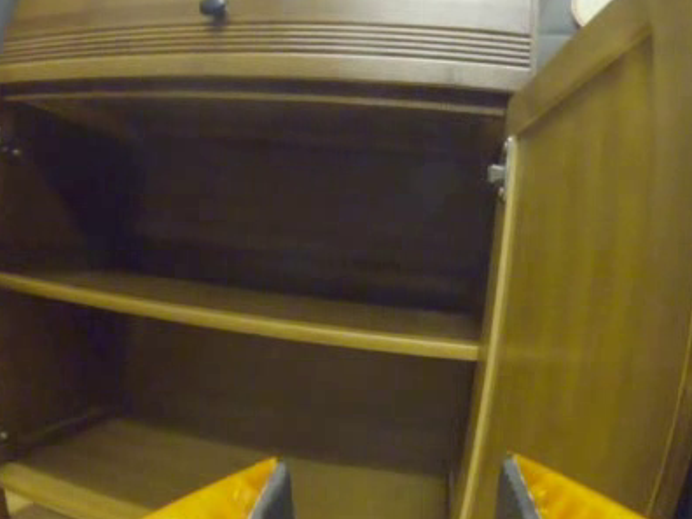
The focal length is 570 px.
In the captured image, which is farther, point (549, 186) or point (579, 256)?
point (549, 186)

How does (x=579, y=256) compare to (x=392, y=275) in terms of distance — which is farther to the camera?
(x=392, y=275)

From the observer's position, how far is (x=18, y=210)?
1.852 feet

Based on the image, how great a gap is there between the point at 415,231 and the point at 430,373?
230mm

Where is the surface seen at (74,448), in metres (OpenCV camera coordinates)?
(-0.377, 0.291, 0.668)

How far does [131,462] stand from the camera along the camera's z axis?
674 mm

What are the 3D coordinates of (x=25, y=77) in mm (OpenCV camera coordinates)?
(-327, -202, 472)

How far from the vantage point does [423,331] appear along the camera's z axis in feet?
1.66

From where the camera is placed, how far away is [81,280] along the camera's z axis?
0.57m

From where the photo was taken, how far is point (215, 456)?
29.61 inches

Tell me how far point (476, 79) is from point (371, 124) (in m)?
0.15

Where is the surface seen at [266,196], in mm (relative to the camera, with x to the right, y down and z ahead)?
(-114, -101, 792)

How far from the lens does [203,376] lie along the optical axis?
824 mm

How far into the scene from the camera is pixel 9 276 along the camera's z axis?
498mm

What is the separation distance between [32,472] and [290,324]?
42.5 centimetres

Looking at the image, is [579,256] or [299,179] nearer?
[579,256]

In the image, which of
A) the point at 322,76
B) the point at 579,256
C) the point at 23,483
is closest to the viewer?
the point at 579,256

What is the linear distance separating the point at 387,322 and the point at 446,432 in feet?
1.12

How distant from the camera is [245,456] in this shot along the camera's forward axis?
0.77m

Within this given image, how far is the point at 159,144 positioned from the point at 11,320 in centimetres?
37.2

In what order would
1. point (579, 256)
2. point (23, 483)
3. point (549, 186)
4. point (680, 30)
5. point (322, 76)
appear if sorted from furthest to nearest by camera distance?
1. point (23, 483)
2. point (322, 76)
3. point (549, 186)
4. point (579, 256)
5. point (680, 30)

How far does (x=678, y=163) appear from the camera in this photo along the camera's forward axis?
168mm

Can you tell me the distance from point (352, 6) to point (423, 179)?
356 millimetres
